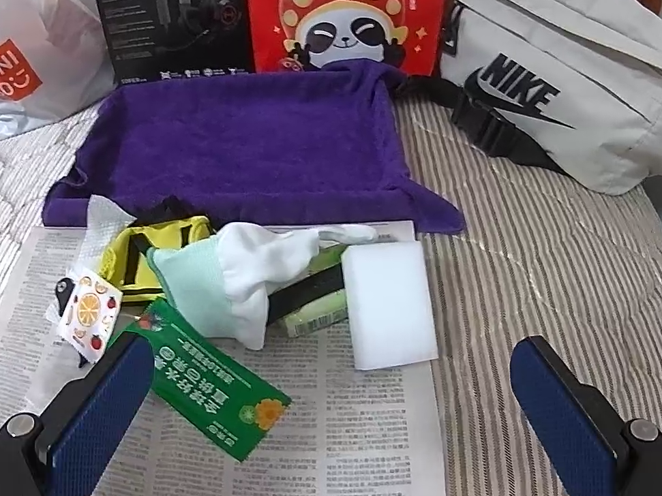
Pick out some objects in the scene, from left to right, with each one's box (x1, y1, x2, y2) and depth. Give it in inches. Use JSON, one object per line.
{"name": "purple towel", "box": [42, 61, 464, 233], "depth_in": 17.0}
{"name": "white fruit-print card", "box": [56, 267, 121, 362], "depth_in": 10.9}
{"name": "yellow and black pouch", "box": [97, 215, 212, 305], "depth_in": 12.1}
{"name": "green paper card", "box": [125, 298, 290, 461], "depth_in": 9.7}
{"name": "white sponge", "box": [342, 241, 438, 371], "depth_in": 10.5}

